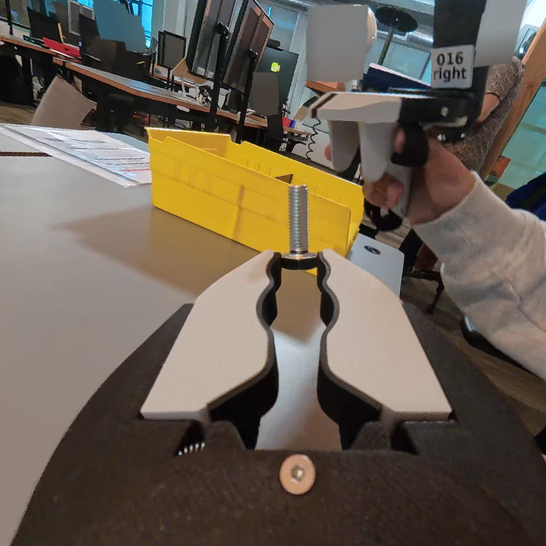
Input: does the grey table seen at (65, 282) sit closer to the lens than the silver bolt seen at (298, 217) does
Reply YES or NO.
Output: NO
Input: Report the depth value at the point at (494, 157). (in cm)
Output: I'd say 215.1 centimeters.
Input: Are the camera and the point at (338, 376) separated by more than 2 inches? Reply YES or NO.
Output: YES
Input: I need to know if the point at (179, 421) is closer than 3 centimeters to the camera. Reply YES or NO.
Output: NO
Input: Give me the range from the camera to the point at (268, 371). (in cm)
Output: Roughly 7.3 centimeters.
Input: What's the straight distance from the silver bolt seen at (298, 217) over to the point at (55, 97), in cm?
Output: About 283.3 centimeters apart.
